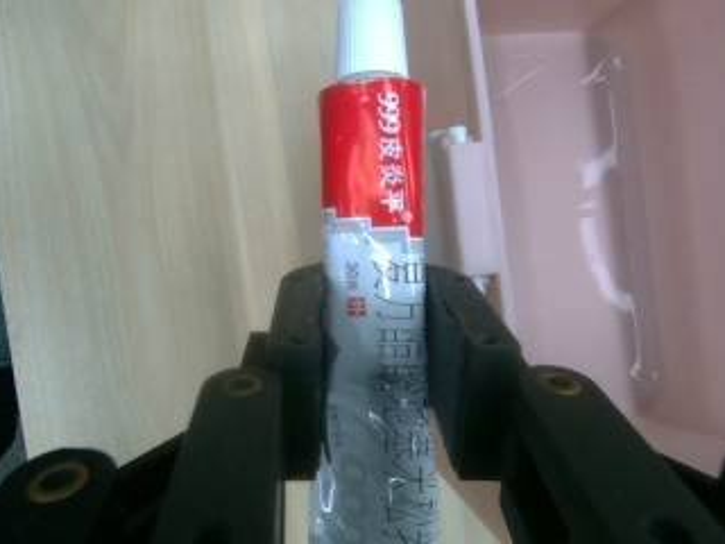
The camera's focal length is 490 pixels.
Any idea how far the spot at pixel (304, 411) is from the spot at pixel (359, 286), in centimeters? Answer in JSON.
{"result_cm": 2.2}
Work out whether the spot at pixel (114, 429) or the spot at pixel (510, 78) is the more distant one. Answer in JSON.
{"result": "spot at pixel (510, 78)"}
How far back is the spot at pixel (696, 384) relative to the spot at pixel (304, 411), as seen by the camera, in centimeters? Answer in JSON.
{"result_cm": 18.0}
